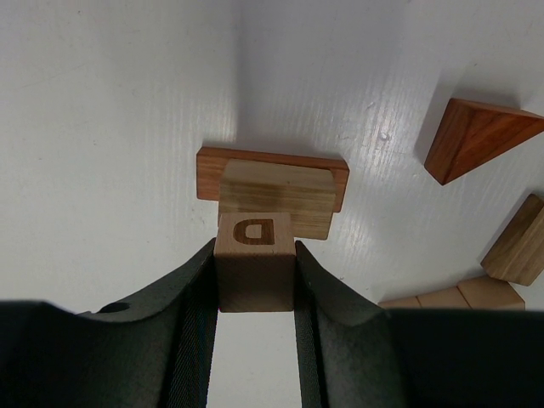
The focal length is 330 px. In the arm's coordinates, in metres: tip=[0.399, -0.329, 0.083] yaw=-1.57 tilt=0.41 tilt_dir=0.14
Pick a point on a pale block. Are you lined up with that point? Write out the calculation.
Pale block: pixel (253, 252)
Going straight down, the gripper lands at: (257, 245)
Offset right in the image ≈ 0.001 m
Offset up in the image ≈ 0.014 m, after correcting for the viewing angle (in raw pixels, the point is below the landing spot)
Image right, in the arm's axes = (cos(yaw), sin(yaw)) = (cos(-1.57), sin(-1.57)) = (0.001, -1.000)
Image up, in the arm's axes = (-sin(yaw), cos(yaw)) = (1.000, 0.001)
Move = offset right * image right + offset up * image up = 0.001 * (0.001, -1.000) + 0.014 * (1.000, 0.001) = (0.014, -0.001) m
New position = tip + move = (0.399, -0.329) + (0.014, -0.001) = (0.413, -0.330) m
Distance to move = sqrt(0.014^2 + (-0.001)^2) = 0.014 m
Lined up (within 0.02 m)? 0.014 < 0.02, so yes
